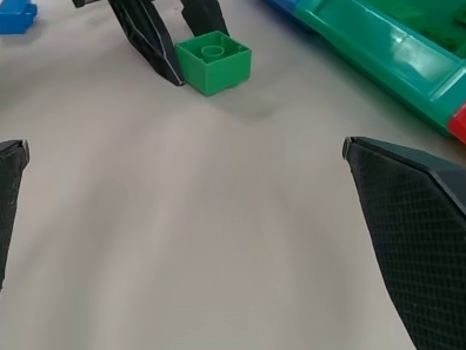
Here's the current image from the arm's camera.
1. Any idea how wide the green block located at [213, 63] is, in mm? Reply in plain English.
A gripper closing on the green block located at [213, 63] needs an opening of about 40 mm.
